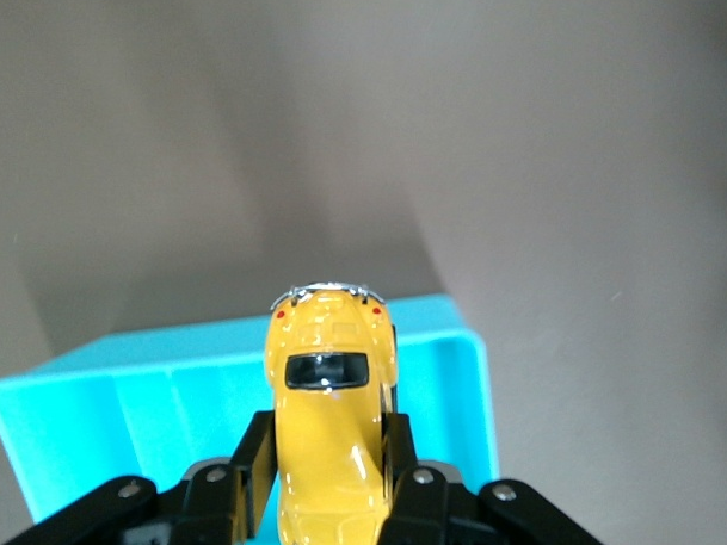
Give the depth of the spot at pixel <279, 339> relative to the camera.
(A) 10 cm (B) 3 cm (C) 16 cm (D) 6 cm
(C)

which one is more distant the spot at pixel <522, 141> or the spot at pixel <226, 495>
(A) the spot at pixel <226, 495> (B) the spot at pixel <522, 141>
(B)

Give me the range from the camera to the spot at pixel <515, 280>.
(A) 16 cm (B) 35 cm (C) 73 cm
(B)

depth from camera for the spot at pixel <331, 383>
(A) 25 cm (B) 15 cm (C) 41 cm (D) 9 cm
(B)

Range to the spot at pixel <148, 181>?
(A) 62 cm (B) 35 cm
(B)

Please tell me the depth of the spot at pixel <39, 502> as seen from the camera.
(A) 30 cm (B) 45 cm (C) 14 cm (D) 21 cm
(A)

